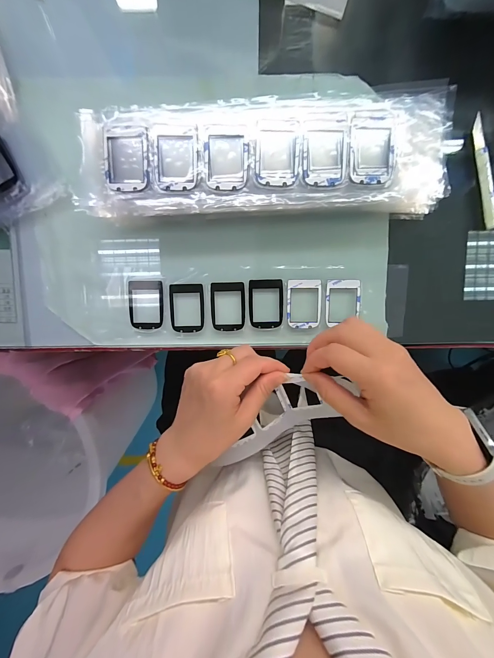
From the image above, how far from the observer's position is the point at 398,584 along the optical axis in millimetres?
197

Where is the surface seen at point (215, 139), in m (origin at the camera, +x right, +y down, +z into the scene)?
(-0.026, -0.157, 0.237)

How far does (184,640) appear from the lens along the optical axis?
180mm

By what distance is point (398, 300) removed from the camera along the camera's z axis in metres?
0.305

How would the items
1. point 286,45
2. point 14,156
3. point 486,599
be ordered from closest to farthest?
point 486,599, point 14,156, point 286,45

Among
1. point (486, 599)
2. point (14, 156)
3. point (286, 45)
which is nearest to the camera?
point (486, 599)

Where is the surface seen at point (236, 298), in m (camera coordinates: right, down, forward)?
(-0.012, -0.032, 0.303)

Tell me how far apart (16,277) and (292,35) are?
1.600 ft

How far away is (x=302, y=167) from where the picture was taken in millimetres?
239

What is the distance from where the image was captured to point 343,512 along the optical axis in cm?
24.0

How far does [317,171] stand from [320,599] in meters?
0.313

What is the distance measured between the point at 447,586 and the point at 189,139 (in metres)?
0.391

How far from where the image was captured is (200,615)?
7.42 inches

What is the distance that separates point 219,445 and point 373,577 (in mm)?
142

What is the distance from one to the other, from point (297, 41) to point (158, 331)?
461 millimetres

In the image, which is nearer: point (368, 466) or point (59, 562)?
point (59, 562)

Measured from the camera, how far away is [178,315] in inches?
11.98

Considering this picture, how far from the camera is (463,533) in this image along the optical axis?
30.4 cm

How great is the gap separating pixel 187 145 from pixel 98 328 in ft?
0.664

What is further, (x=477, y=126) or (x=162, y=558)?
(x=477, y=126)

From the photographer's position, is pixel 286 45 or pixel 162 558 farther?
pixel 286 45

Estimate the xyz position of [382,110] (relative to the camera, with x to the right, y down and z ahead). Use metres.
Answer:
(0.111, -0.179, 0.234)

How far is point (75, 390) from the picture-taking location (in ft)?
1.696
